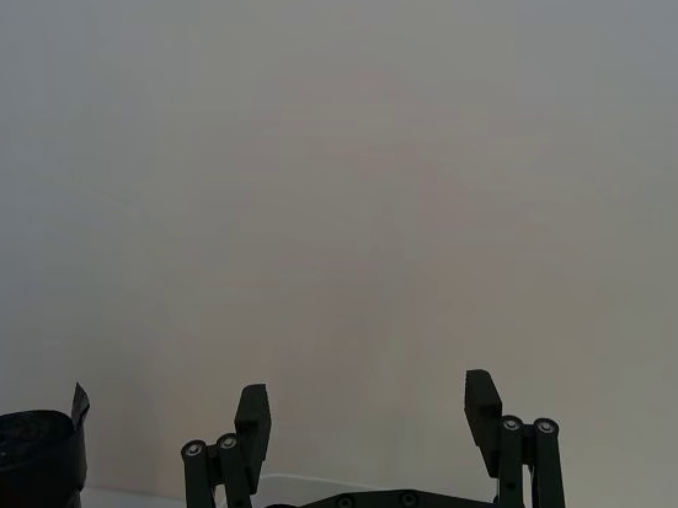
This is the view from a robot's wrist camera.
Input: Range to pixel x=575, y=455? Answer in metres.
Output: Approximately 0.334 m.
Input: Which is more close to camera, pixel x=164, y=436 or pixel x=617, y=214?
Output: Pixel x=617, y=214.
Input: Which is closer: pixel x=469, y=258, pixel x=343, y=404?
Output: Pixel x=469, y=258.
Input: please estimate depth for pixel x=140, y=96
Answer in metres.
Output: Approximately 0.274 m.
